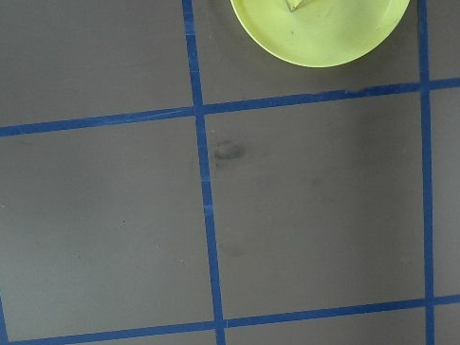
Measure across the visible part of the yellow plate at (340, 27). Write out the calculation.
Actual size ≈ 16.1 cm
Edges: (238, 18), (400, 18)
Size in pixels = 400 − 238 = 162 px
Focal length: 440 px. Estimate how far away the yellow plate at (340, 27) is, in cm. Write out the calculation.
Depth = focal length × actual size ÷ size in pixels = 440 × 16.1 ÷ 162 = 43.7 cm
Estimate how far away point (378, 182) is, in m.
0.476
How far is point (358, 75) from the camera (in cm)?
45.8
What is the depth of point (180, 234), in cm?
48.3
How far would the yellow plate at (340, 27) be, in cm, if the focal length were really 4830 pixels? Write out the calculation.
Depth = focal length × actual size ÷ size in pixels = 4830 × 16.1 ÷ 162 = 480.0 cm
